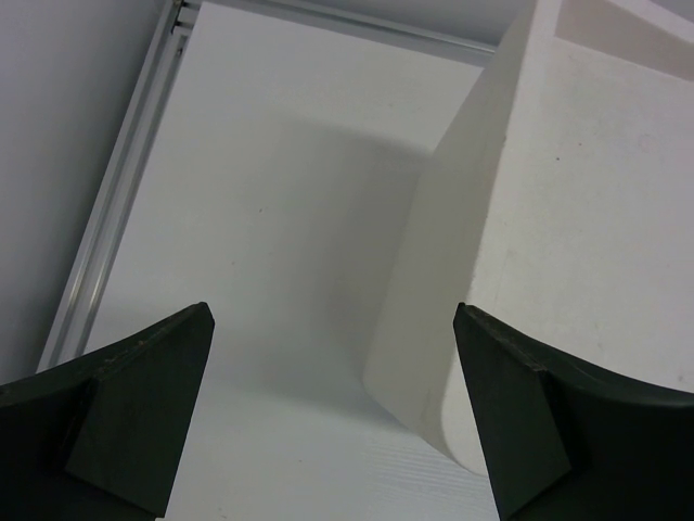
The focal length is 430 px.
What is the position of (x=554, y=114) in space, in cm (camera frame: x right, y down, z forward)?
(12.2, -8.7, 25.2)

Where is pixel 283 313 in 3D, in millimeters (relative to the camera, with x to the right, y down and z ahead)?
(-71, 56, 450)

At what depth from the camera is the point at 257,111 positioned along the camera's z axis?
0.494 meters

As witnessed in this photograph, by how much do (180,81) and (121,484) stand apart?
1.641 feet

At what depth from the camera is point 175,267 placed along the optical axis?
450mm

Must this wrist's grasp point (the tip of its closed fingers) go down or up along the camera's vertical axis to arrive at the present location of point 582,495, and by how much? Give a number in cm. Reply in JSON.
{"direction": "down", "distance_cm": 2.1}

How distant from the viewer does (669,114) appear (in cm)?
26.1

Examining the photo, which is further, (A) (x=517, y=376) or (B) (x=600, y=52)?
(B) (x=600, y=52)

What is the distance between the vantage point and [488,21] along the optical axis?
543 millimetres

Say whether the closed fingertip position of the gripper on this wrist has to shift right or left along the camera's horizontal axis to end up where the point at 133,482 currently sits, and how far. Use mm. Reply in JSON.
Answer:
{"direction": "left", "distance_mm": 43}

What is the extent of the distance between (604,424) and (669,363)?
0.218 metres

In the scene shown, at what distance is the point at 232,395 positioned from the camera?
42.9 cm

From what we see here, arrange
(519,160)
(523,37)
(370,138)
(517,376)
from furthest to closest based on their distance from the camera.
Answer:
(370,138) → (523,37) → (519,160) → (517,376)

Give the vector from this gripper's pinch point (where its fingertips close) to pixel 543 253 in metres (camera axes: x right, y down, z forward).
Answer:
(0.113, -0.022, 0.085)

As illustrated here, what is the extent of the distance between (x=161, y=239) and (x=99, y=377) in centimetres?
40.3

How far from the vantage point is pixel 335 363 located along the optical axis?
1.456ft

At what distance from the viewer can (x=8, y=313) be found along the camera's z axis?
438mm

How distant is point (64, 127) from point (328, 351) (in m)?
0.384

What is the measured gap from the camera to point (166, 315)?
44.0 cm

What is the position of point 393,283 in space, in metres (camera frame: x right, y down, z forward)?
(0.043, 0.024, 0.440)

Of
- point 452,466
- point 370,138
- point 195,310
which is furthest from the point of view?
point 370,138

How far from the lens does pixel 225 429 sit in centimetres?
42.2

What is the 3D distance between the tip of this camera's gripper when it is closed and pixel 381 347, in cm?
26.2

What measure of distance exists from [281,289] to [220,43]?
1.010ft

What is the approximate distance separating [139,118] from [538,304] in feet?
1.669

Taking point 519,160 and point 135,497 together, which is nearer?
point 135,497
